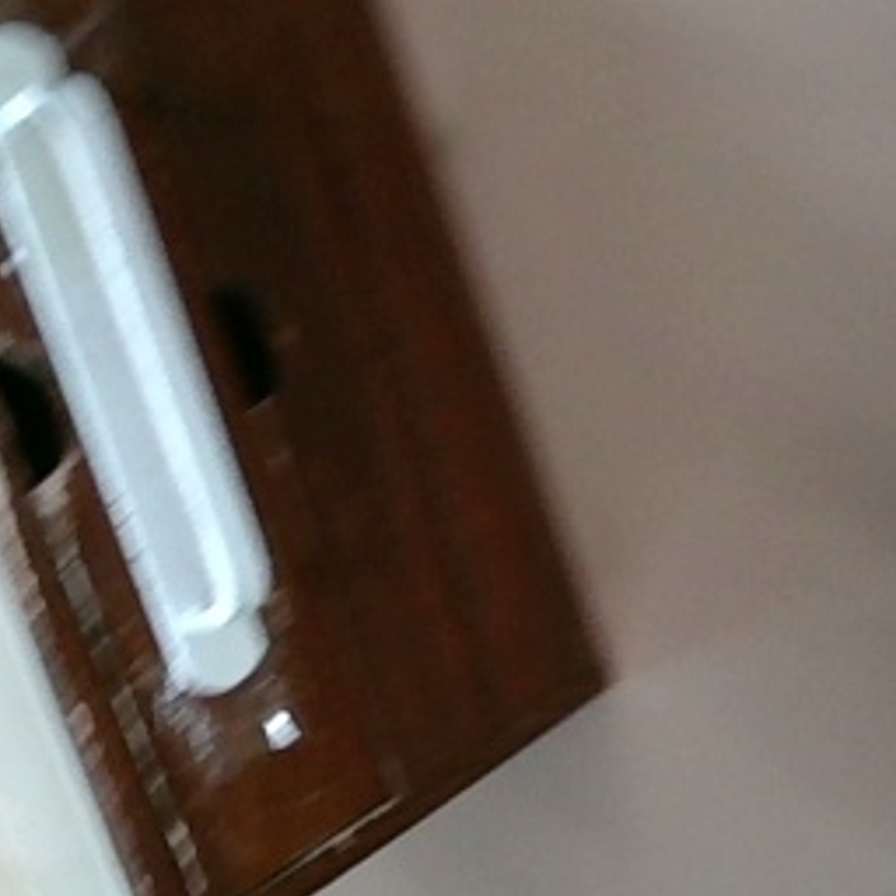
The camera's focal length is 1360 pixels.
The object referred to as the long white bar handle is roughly 21 centimeters long.
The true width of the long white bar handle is 4 centimeters.
